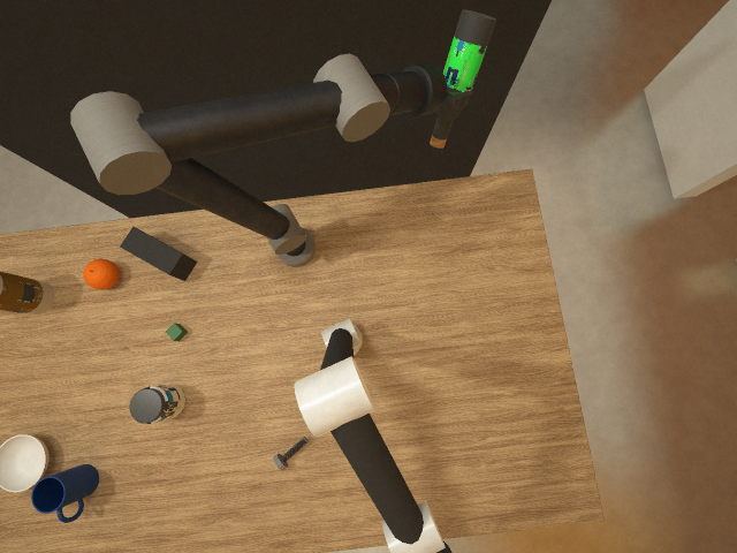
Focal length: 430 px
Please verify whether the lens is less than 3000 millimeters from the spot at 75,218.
Yes
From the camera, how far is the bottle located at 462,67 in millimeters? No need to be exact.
Roughly 742 millimeters
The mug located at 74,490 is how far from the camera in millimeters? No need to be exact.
Roughly 939 millimeters
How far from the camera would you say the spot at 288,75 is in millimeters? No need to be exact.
Roughly 1083 millimeters
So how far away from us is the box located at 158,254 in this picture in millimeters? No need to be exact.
Roughly 1036 millimeters
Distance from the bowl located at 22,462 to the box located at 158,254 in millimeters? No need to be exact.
Roughly 601 millimeters
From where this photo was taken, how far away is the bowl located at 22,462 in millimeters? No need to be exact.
Roughly 1031 millimeters
